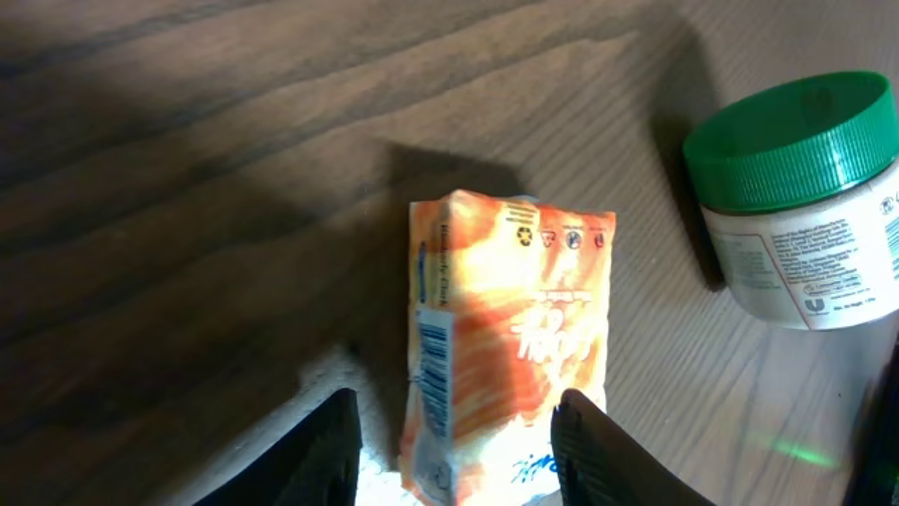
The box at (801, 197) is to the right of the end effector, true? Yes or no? yes
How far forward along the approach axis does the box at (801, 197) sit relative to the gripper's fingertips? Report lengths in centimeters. 8.0 cm
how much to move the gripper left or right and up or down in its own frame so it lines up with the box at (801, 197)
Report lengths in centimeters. right: 12.2 cm, then up: 2.0 cm
